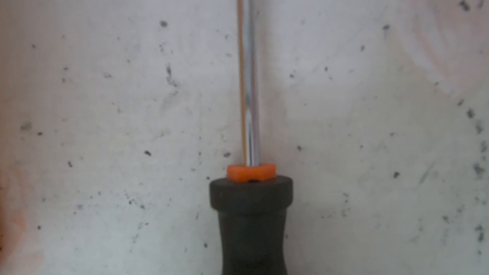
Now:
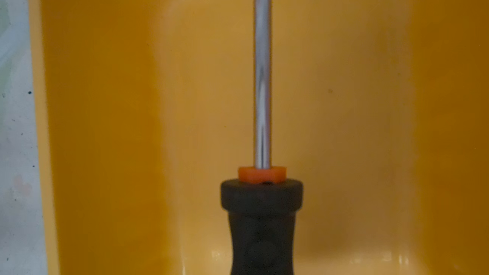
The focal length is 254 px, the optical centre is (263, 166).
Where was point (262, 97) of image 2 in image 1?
moved
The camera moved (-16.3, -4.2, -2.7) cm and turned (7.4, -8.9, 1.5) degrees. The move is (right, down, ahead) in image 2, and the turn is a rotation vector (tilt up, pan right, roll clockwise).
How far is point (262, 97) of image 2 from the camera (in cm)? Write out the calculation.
Same point in image 1: it moved, so can't triangulate
Depth by eye ≈ 7.8 cm
